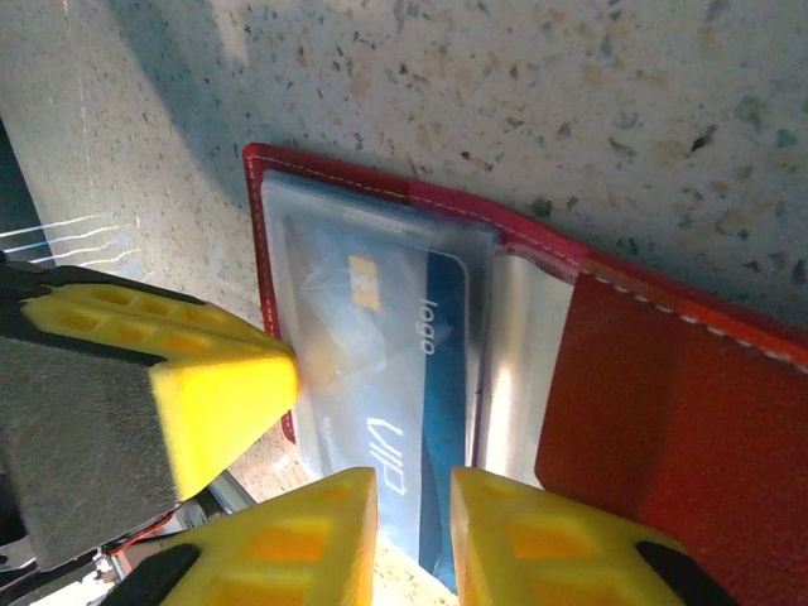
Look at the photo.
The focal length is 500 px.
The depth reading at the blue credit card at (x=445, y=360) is 9 centimeters.
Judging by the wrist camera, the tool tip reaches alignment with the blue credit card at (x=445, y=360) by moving up.
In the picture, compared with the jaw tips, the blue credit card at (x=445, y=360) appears higher.
